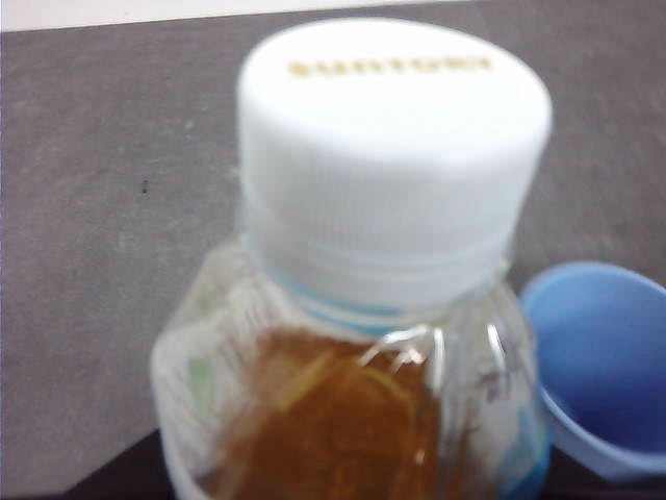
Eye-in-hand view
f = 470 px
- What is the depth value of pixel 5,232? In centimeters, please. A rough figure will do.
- Roughly 40 centimeters
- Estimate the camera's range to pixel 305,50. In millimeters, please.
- Roughly 494 millimeters
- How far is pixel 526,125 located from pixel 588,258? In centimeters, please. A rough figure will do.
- Roughly 16 centimeters
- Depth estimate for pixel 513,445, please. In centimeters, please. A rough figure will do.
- Roughly 8 centimeters
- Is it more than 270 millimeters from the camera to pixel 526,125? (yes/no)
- Yes
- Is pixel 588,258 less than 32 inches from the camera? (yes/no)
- Yes
